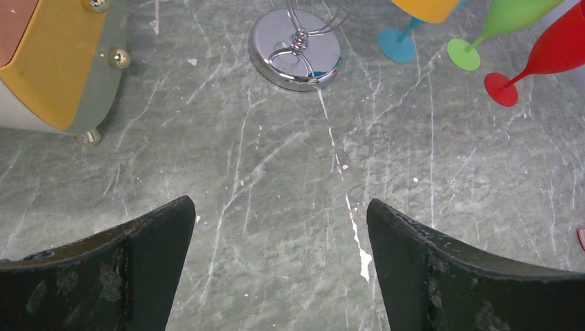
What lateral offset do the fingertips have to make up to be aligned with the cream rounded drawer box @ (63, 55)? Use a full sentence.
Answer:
Seen from the wrist camera, the cream rounded drawer box is offset from the fingertips by 17.6 cm left.
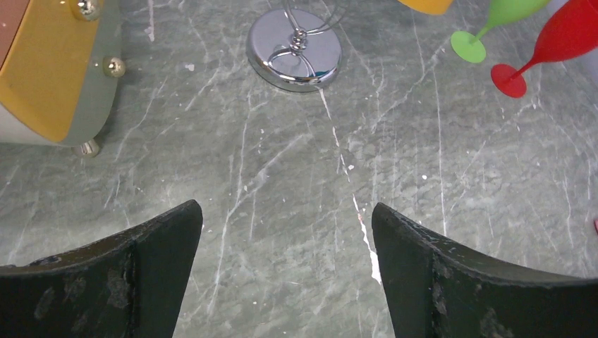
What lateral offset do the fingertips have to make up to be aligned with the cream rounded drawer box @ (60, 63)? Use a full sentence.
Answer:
Seen from the wrist camera, the cream rounded drawer box is offset from the fingertips by 18.6 cm left.
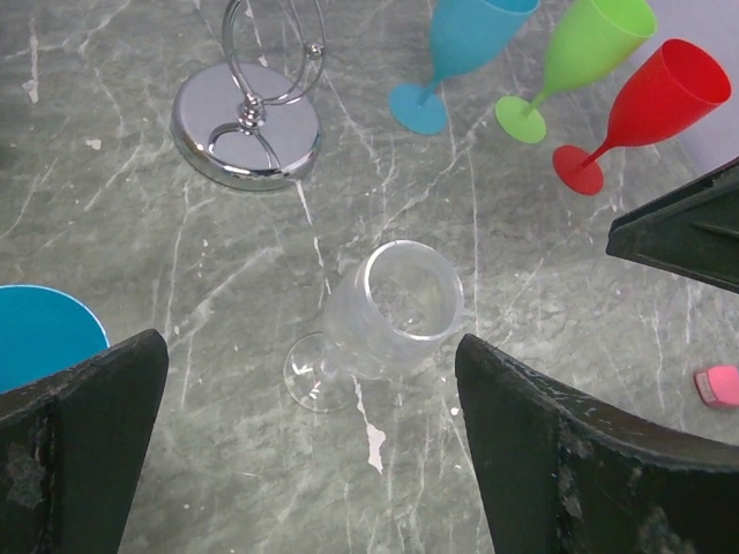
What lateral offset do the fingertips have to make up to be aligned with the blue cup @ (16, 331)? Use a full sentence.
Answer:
Seen from the wrist camera, the blue cup @ (16, 331) is offset from the fingertips by 14.4 cm left.
